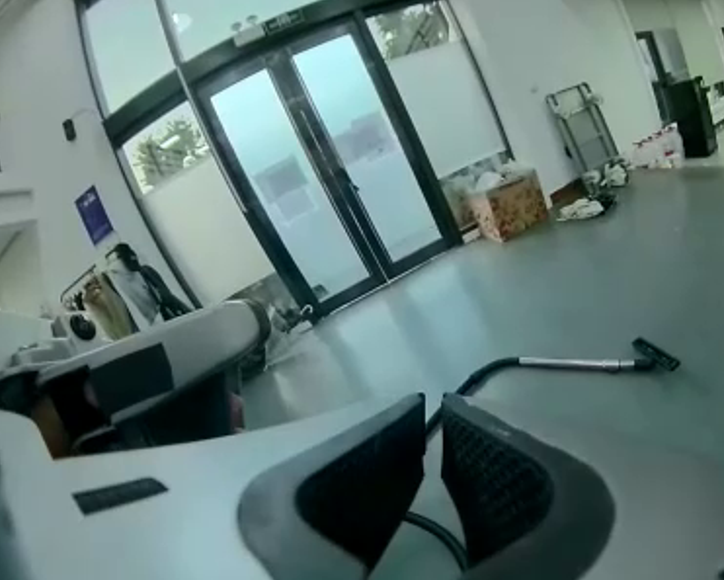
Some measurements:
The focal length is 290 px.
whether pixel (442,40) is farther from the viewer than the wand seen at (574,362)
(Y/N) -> Y
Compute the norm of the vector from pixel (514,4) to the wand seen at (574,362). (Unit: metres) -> 3.14 m
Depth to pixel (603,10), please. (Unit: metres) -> 1.72 m
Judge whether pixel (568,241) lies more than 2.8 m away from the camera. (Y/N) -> N
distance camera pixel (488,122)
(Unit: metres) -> 2.42 m
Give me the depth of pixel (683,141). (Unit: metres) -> 2.02 m
